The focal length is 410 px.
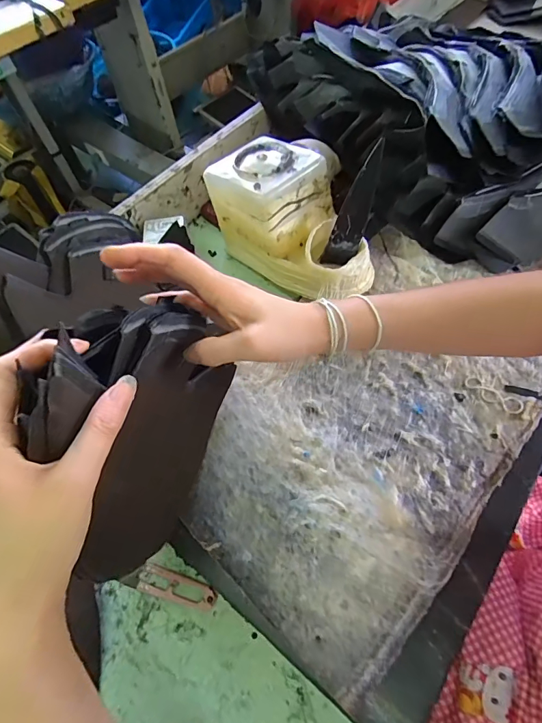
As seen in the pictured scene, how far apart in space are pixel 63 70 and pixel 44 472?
180.6 cm

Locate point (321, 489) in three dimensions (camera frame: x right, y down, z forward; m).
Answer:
(0.046, 0.113, 0.371)

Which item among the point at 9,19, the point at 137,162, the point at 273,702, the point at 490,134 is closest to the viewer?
the point at 273,702

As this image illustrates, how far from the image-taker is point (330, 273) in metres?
0.434

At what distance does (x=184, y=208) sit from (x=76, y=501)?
18.26 inches

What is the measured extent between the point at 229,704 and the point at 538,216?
561mm

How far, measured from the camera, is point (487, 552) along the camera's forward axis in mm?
345

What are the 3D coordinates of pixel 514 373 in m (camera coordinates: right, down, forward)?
(0.249, 0.011, 0.409)

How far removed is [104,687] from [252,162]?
0.504m

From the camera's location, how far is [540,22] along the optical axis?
748 millimetres

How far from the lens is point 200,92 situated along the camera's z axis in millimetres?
2142

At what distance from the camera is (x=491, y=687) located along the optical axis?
350mm

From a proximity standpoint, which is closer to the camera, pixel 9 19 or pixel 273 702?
pixel 273 702

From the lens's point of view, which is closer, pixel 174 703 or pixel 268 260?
pixel 174 703

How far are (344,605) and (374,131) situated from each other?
0.526 m

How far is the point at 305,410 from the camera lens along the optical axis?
40.5 cm

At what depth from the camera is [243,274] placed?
552 mm

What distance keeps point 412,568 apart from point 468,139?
41.1cm

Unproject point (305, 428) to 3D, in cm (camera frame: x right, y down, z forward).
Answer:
(3.4, 6.3, 39.7)

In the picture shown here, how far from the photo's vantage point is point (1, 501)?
0.202 metres

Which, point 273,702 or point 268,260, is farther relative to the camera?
point 268,260

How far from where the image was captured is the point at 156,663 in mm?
351

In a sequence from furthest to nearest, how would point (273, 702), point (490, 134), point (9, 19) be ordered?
point (9, 19), point (490, 134), point (273, 702)
